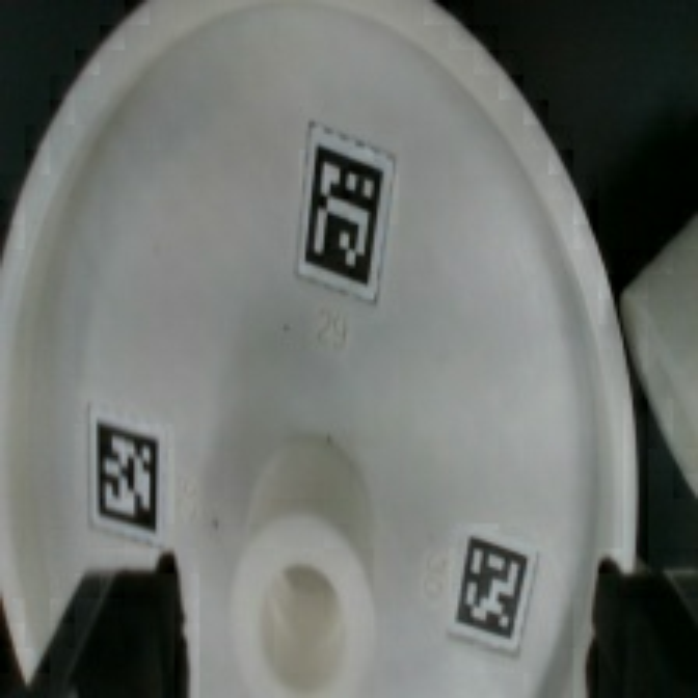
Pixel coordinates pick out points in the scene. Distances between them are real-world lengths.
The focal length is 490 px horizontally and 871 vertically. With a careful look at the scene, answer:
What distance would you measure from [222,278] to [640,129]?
126mm

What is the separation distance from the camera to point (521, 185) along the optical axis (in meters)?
0.137

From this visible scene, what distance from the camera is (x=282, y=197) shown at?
0.477 feet

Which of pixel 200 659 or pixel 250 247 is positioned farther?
pixel 200 659

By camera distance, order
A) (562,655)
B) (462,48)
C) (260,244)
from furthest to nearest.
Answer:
(562,655)
(260,244)
(462,48)

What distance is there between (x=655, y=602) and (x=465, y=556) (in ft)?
0.316

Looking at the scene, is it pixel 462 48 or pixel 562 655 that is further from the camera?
pixel 562 655

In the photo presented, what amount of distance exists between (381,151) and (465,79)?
2.6cm

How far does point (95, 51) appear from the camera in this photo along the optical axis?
0.461 feet

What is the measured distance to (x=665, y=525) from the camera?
0.550ft

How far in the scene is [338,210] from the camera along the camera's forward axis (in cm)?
14.6

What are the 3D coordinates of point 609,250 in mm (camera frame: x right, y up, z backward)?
(78, 16, -151)

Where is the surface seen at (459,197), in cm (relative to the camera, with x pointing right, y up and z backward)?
(3.1, 2.4, -14.3)

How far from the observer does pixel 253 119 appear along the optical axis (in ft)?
0.463

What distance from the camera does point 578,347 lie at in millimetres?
146

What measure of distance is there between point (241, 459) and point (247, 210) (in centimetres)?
4.7

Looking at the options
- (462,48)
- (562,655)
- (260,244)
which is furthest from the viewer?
(562,655)

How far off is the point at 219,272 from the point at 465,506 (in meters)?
0.090

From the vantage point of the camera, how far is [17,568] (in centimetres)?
16.7

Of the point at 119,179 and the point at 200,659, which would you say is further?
the point at 200,659

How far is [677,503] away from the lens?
16.6 cm

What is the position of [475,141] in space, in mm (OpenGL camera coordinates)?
(34, 32, -138)

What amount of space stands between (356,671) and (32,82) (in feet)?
0.447
